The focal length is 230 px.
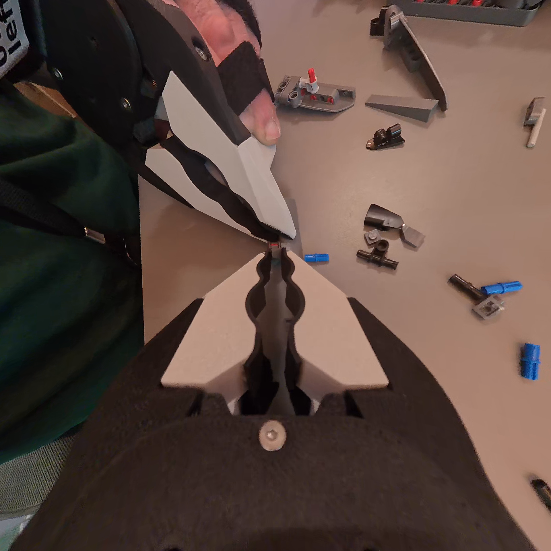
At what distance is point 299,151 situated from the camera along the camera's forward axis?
18.7cm

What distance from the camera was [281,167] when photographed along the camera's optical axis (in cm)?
18.9

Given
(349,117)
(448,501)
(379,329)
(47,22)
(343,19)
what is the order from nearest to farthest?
(448,501)
(379,329)
(47,22)
(349,117)
(343,19)

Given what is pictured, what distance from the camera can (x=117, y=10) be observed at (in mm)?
92

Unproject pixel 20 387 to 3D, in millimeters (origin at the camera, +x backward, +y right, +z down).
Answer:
(-169, -186, 82)

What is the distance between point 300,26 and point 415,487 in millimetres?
339

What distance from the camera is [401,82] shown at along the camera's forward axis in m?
0.17

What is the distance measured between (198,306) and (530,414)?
152 mm

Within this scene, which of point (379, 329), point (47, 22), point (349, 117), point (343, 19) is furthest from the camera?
point (343, 19)

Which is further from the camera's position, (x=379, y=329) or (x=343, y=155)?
(x=343, y=155)

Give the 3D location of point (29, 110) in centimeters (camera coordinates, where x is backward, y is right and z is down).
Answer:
(-18.8, -20.0, -13.4)

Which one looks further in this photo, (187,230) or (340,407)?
(187,230)

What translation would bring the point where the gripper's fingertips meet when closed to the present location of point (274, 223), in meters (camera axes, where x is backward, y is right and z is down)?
(0.006, -0.001, -0.018)

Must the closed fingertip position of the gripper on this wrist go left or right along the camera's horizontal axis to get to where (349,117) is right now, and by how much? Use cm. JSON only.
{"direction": "right", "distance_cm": 5.7}

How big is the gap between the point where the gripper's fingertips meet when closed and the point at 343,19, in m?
0.23

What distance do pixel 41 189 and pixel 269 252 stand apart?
18.9 cm

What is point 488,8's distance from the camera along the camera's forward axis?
155mm

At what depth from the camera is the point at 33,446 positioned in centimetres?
21.1

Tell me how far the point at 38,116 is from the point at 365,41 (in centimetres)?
27.8

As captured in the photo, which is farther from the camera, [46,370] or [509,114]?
[46,370]

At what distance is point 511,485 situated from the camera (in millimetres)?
99

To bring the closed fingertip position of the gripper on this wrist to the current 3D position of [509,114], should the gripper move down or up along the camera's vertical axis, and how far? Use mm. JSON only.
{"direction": "up", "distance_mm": 82}

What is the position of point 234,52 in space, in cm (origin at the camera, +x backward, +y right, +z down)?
(-11.7, -2.1, -11.3)

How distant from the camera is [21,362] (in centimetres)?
16.4

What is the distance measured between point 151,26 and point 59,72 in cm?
6.9

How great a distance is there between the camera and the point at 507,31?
154 millimetres

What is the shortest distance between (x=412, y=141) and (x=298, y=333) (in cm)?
16.0
